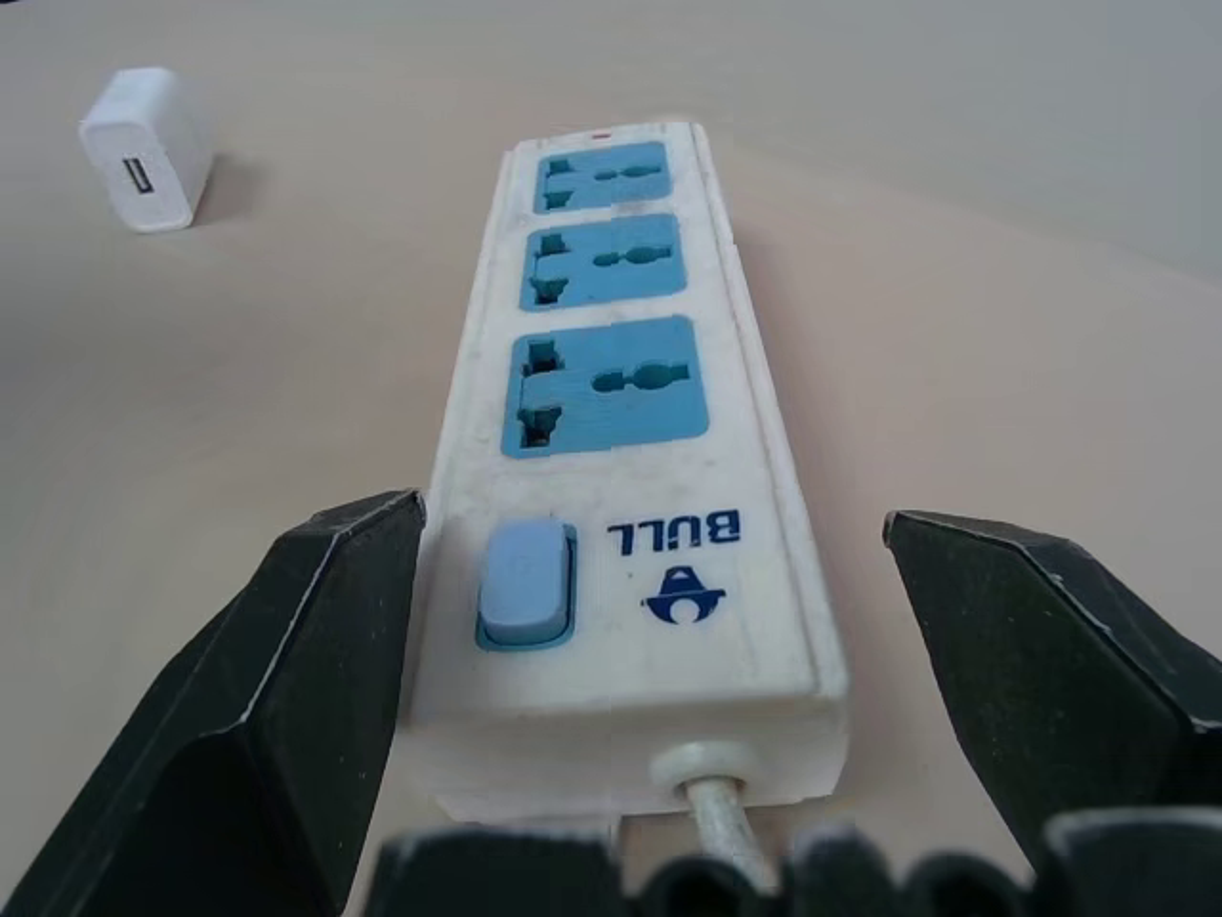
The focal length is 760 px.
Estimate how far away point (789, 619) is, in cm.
9.2
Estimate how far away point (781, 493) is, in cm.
10.6
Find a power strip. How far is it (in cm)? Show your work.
Location: (621, 461)
Opposite edges: (433, 464), (806, 512)
Size in the image = √((806 - 433)² + (512 - 464)²) = 376 px
True size ≈ 5.7 cm
Depth = focal length · true size / size in the image = 760 · 5.7 / 376 = 11.5 cm
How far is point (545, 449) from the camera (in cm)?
11.9
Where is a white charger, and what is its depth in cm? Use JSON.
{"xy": [146, 125], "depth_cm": 22.3}
